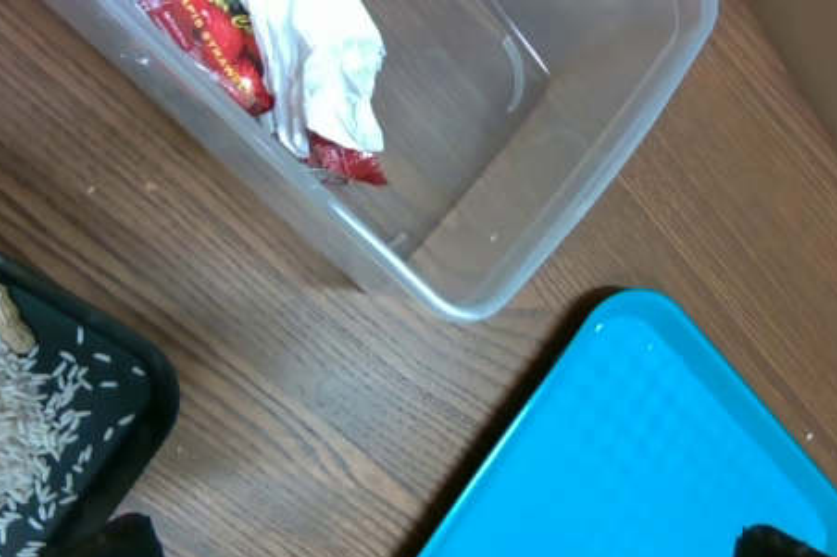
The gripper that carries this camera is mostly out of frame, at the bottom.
fingertips to the black tray at pixel <58, 313>: 203 millimeters
